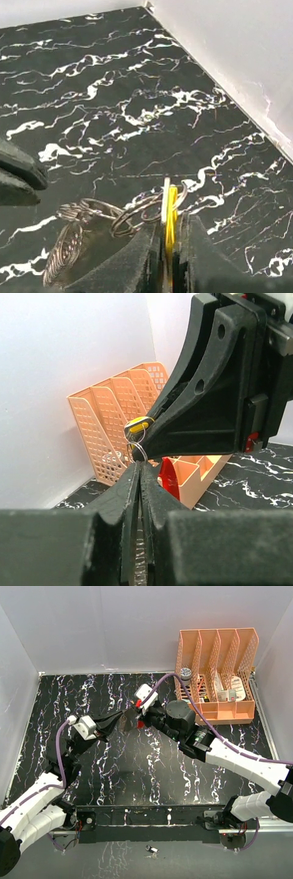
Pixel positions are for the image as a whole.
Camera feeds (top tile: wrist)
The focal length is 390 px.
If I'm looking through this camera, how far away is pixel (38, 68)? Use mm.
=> The distance from the camera to pixel (38, 68) is 648mm.
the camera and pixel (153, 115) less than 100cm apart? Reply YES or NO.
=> YES
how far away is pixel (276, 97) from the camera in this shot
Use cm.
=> Pixel (276, 97) is at a depth of 68.0cm.
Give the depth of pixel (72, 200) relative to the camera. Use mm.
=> Seen from the camera, pixel (72, 200) lies at a depth of 512mm.
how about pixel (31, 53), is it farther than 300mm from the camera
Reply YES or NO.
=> YES
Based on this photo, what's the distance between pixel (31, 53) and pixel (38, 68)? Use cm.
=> Pixel (31, 53) and pixel (38, 68) are 3.6cm apart.
